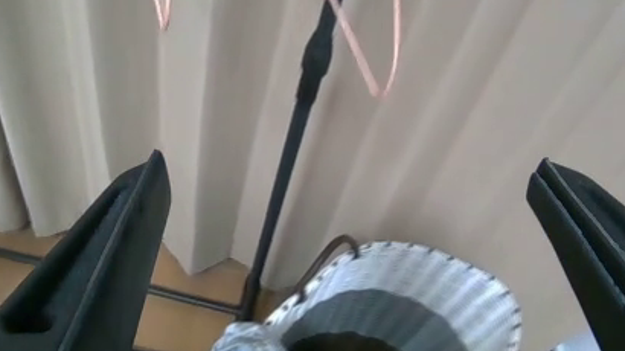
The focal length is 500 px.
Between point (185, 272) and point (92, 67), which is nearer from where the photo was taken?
point (92, 67)

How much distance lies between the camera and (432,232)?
1072 millimetres

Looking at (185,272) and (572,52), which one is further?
(185,272)

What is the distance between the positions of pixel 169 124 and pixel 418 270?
0.546 meters

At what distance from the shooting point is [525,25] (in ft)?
2.528

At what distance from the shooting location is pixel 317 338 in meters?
1.041

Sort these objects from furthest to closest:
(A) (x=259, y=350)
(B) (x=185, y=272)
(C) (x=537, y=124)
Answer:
(B) (x=185, y=272) → (C) (x=537, y=124) → (A) (x=259, y=350)

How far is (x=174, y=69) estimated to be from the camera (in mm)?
873

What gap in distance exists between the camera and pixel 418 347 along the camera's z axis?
1028 millimetres

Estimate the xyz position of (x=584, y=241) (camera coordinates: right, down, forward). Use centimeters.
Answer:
(8.9, 2.2, 16.1)

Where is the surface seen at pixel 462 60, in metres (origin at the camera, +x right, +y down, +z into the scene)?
(0.247, -0.187, 0.824)

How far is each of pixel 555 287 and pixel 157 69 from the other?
3.080ft

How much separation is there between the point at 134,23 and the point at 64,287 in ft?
2.437

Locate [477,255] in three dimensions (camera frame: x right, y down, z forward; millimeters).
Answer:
(368, 179, 1098)

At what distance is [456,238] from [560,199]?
924mm

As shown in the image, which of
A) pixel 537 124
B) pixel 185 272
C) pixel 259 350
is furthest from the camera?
pixel 185 272

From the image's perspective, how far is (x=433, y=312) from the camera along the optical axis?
3.210 ft

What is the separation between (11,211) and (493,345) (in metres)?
1.070

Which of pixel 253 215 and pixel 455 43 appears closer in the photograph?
pixel 455 43

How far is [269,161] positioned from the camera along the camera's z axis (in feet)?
3.378

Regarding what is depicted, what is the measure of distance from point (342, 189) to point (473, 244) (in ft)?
1.022

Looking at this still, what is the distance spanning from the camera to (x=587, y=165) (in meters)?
0.883

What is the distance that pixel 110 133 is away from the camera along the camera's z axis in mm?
993
